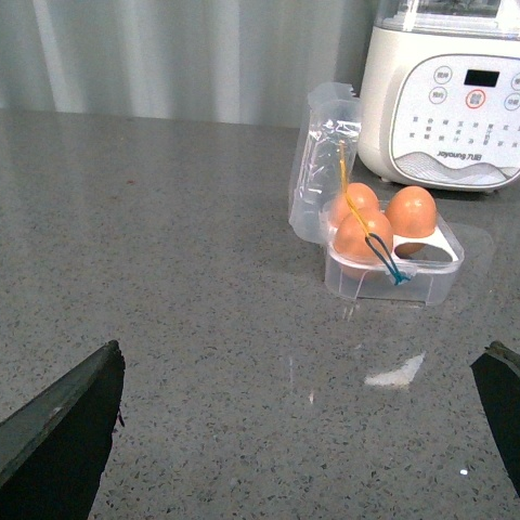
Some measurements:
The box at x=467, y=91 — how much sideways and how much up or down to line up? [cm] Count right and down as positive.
(+20.0, -0.6)

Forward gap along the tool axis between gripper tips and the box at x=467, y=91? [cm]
38.4

